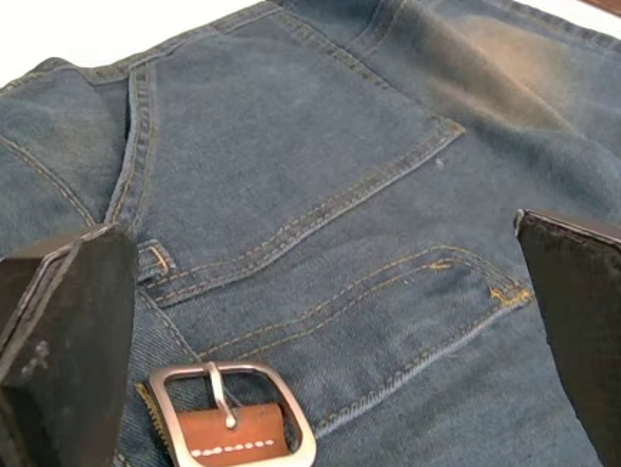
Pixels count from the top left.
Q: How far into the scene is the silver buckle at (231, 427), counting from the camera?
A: ~0.149 meters
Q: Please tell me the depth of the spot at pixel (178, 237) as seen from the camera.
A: ~0.210 meters
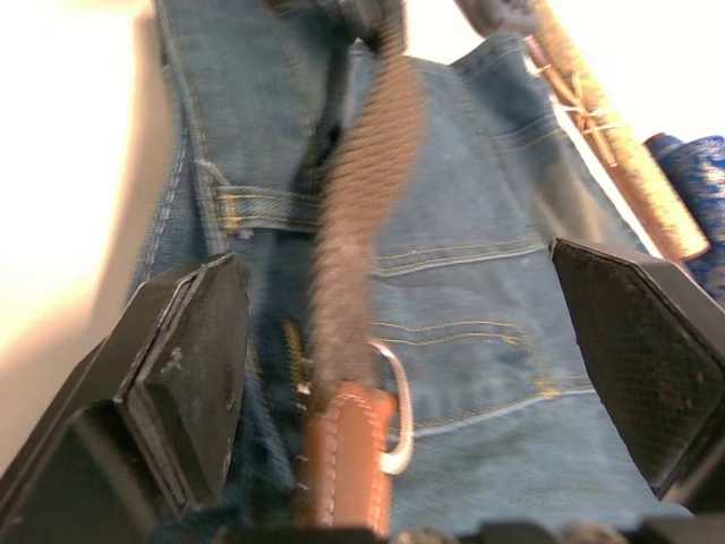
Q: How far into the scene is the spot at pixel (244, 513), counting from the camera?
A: ~0.105 meters
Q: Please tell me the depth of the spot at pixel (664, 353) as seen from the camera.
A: ~0.066 meters
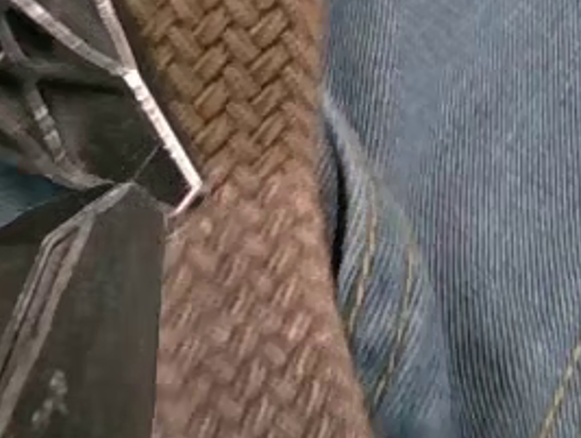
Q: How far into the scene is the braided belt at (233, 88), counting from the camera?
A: ~0.121 meters
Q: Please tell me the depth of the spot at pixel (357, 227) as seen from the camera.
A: ~0.131 meters
